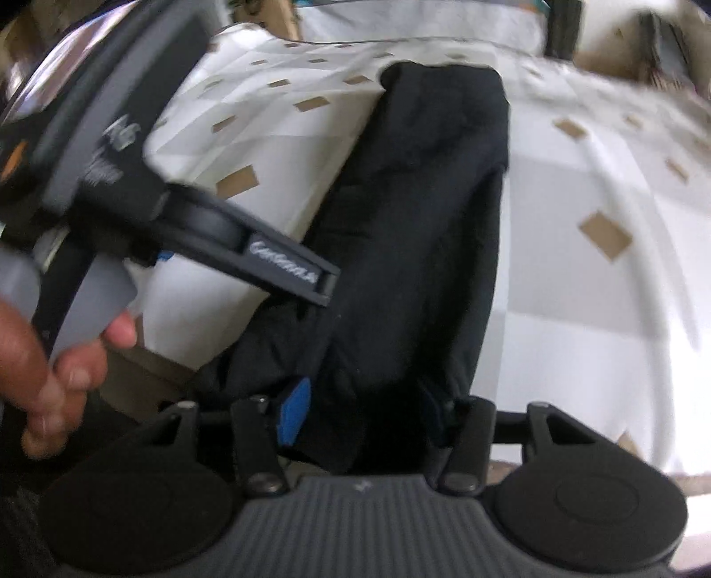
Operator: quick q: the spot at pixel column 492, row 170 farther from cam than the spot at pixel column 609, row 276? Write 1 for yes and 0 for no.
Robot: 1
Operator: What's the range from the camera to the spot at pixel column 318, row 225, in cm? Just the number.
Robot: 21.9
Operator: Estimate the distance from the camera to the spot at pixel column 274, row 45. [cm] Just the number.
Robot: 75.3
